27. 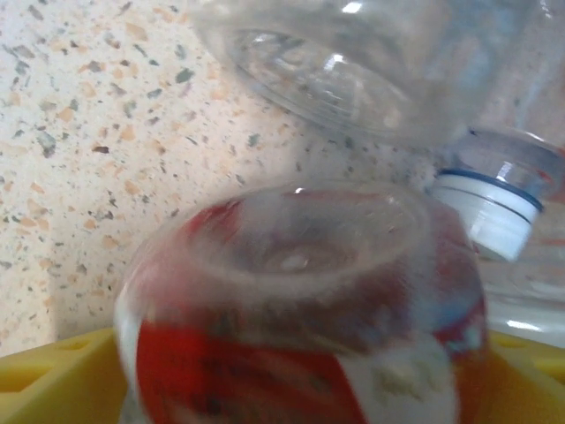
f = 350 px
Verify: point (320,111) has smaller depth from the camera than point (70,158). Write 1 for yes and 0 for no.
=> 0
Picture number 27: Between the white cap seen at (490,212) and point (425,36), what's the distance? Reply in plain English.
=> About 2.6 in, straight-line.
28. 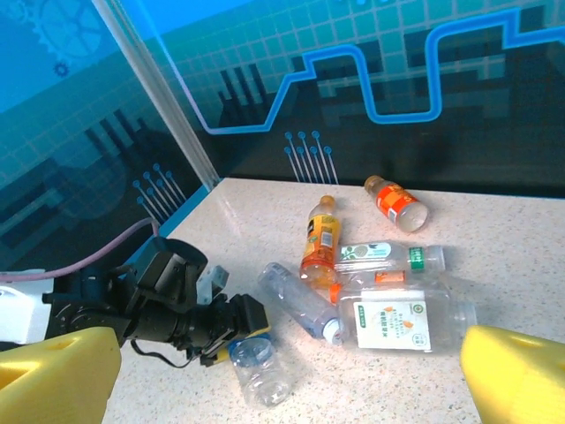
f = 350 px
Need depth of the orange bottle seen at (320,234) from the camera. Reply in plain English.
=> The camera is 23.6 in from the orange bottle seen at (320,234).
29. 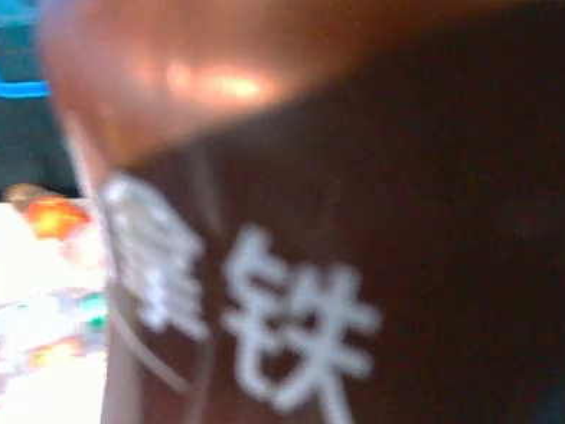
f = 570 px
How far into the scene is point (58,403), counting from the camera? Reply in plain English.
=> It's about 17.6 in away.
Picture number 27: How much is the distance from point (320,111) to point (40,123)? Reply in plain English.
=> 3.1 in
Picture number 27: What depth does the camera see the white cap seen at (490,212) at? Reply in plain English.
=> Maybe 4.0 in.
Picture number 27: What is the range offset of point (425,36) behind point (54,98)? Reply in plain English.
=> Point (425,36) is 1.4 in farther back.
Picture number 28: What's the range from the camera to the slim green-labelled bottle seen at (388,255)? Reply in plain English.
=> Roughly 20.3 in from the viewpoint.
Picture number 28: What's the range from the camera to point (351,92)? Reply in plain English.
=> About 25.2 in.
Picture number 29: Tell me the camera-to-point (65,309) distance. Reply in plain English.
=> Estimated at 21.4 in.
